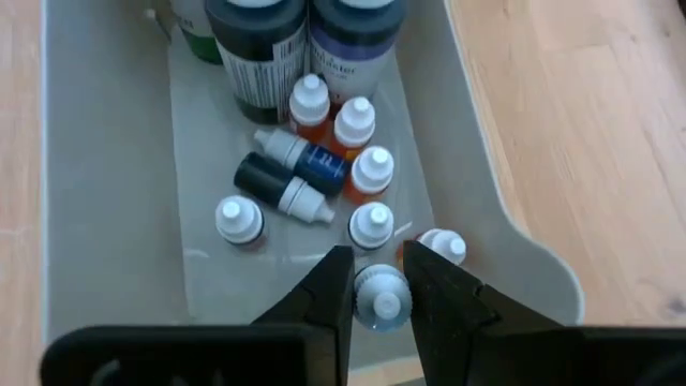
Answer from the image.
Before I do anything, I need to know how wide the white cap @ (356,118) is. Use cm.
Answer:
1.7 centimetres
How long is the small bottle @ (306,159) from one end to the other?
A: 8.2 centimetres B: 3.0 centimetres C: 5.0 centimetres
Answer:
C
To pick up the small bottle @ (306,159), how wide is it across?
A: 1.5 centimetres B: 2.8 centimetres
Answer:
A
